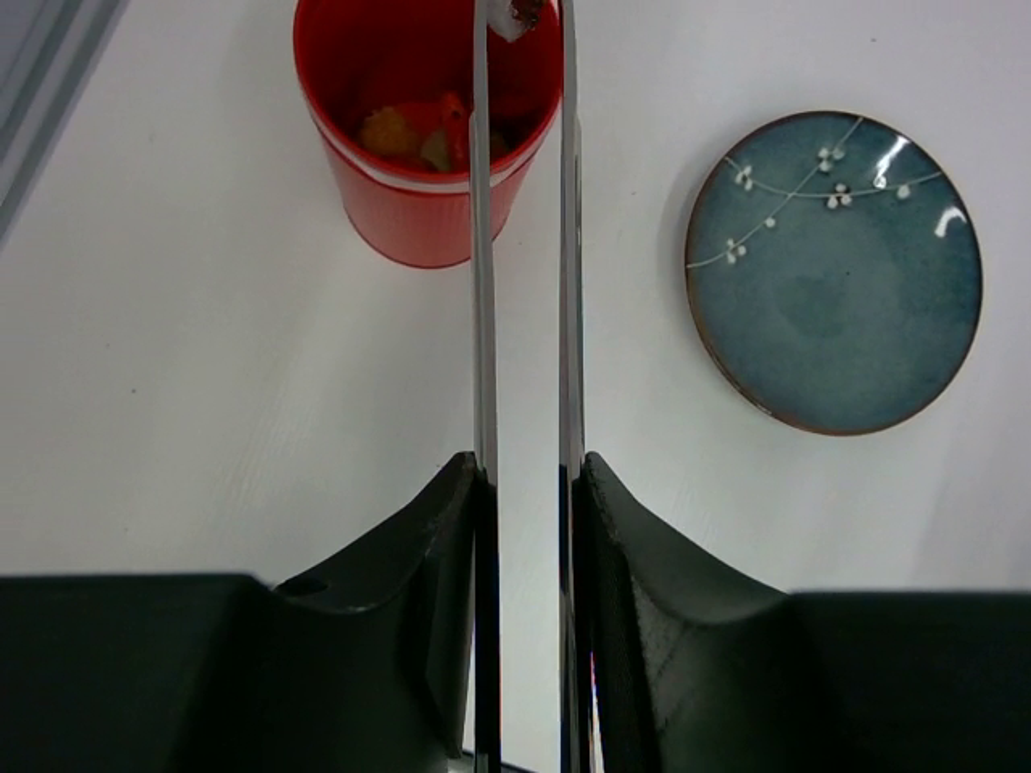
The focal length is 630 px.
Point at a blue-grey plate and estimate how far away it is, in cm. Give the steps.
Pixel: (836, 266)
Edges: (833, 113), (833, 434)
Size in pixels = 434 - 113 = 321 px
Physical size: about 20.9 cm
Distance from the camera = focal length * physical size / size in pixels = 630 * 20.9 / 321 = 41.0 cm
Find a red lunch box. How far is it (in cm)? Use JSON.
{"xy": [422, 194], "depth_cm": 25.4}
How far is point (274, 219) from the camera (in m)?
0.37
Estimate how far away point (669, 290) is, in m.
0.41
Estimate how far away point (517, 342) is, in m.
0.39
